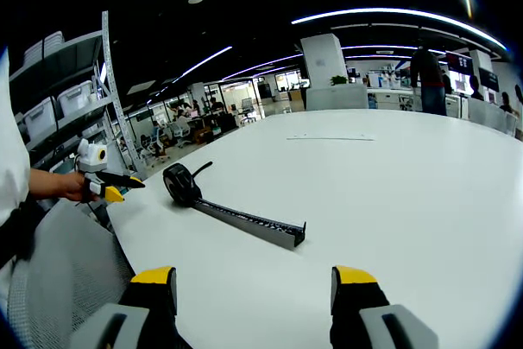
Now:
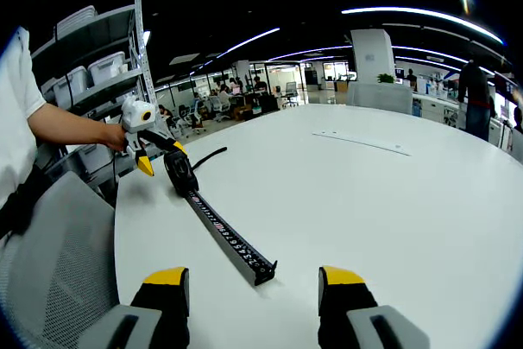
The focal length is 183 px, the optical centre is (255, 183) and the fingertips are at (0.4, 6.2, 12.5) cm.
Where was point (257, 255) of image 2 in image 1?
[286, 225]
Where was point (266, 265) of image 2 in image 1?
[296, 229]
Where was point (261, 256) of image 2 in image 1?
[290, 224]
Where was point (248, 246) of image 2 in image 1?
[275, 223]
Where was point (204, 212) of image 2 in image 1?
[221, 212]
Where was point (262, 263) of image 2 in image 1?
[292, 229]
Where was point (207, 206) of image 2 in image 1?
[221, 208]
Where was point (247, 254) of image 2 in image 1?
[277, 228]
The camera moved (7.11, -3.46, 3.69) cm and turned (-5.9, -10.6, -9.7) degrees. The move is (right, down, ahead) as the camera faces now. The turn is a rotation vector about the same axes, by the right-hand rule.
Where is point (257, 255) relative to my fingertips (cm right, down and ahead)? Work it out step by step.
Same point in image 1: (286, 225)
Lens distortion: small
With the camera's turn undone = (286, 225) rotated by (5.9, 10.6, 9.7) degrees = (315, 215)
Parallax in x = 315 − 257 = 58 px
Pixels from centre = 315 − 255 = 60 px
Depth = (focal length × move right − pixels from centre × move ahead) ÷ parallax = (183 × 7.11 − 60 × 3.69) ÷ 58 = (1301.13 − 221.4) ÷ 58 = 1079.73 ÷ 58 = 18.6 cm
Right of the camera ≈ 0.3 cm
Down from the camera ≈ 7.7 cm
Offset = (right, down, depth) − fingertips = (0.3, 7.7, 18.6) − (0.4, 6.2, 12.5) = (-0.1, 1.5, 6.1) cm
Between the fingers? no
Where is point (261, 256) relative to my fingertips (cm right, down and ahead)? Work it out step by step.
Same point in image 1: (290, 224)
Lens distortion: small
With the camera's turn undone = (290, 224) rotated by (5.9, 10.6, 9.7) degrees = (319, 215)
Parallax in x = 319 − 261 = 58 px
Pixels from centre = 319 − 255 = 64 px
Depth = (focal length × move right − pixels from centre × move ahead) ÷ parallax = (183 × 7.11 − 64 × 3.69) ÷ 58 = (1301.13 − 236.16) ÷ 58 = 1064.97 ÷ 58 = 18.4 cm
Right of the camera ≈ 0.7 cm
Down from the camera ≈ 7.7 cm
Offset = (right, down, depth) − fingertips = (0.7, 7.7, 18.4) − (0.4, 6.2, 12.5) = (0.3, 1.5, 5.9) cm
Between the fingers? no
